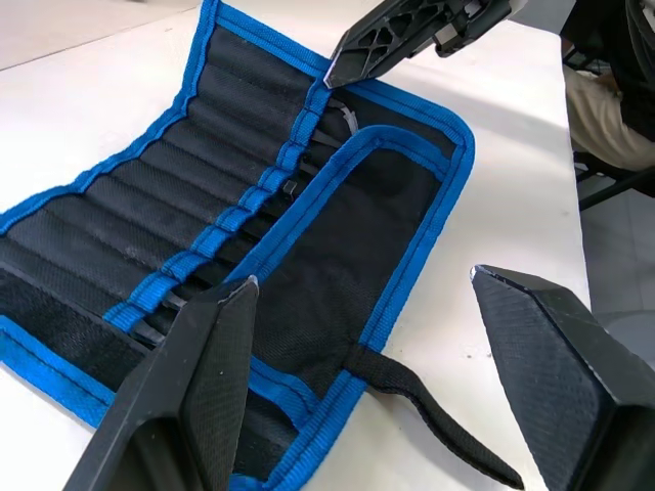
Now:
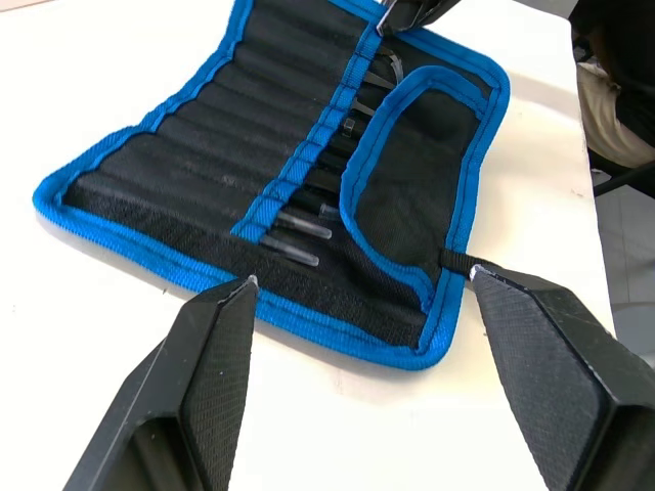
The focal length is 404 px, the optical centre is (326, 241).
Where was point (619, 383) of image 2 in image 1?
on the gripper
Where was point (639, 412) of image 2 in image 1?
on the gripper
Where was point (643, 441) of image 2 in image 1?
on the gripper
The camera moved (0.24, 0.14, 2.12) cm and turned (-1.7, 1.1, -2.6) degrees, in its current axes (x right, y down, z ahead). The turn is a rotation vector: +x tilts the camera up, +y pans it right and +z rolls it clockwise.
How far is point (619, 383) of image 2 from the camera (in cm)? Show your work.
Match in image 1: it moves with the camera, so can't triangulate
Estimated depth ≈ 5.8 cm
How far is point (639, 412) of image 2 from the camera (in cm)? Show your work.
Match in image 1: it moves with the camera, so can't triangulate
Estimated depth ≈ 5.5 cm
